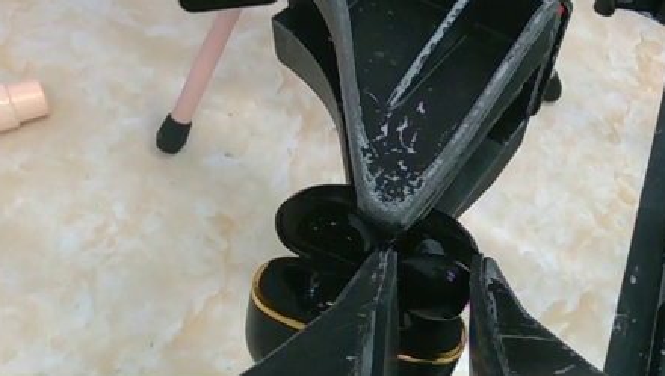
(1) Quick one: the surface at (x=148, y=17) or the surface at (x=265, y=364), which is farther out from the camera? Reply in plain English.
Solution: Looking at the surface at (x=265, y=364) and the surface at (x=148, y=17), the one further back is the surface at (x=148, y=17).
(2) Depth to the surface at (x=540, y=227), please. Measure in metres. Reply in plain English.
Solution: The distance between the lens and the surface at (x=540, y=227) is 0.485 metres.
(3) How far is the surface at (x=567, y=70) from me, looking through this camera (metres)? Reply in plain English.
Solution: The surface at (x=567, y=70) has a depth from the camera of 0.587 metres.
